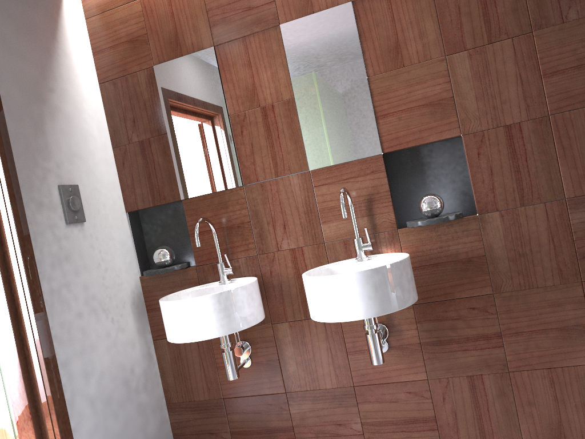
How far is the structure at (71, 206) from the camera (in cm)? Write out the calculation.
Opposite edges: (67, 184), (76, 223)
Physical span ~ 16.5 cm
Span in the image = sqrt((76 - 67)**2 + (223 - 184)**2) = 40 px
Focal length ~ 510 px
Depth = focal length * physical span / span in the image = 510 * 16.5 / 40 = 210.4 cm
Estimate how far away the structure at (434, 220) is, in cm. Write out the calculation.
Opposite edges: (406, 225), (462, 215)
Physical span ~ 23.0 cm
Span in the image = sqrt((462 - 406)**2 + (225 - 215)**2) = 57 px
Depth = focal length * physical span / span in the image = 510 * 23.0 / 57 = 205.8 cm
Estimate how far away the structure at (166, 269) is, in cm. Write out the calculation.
Opposite edges: (143, 274), (190, 264)
Physical span ~ 22.9 cm
Span in the image = sqrt((190 - 143)**2 + (274 - 264)**2) = 48 px
Depth = focal length * physical span / span in the image = 510 * 22.9 / 48 = 243.3 cm
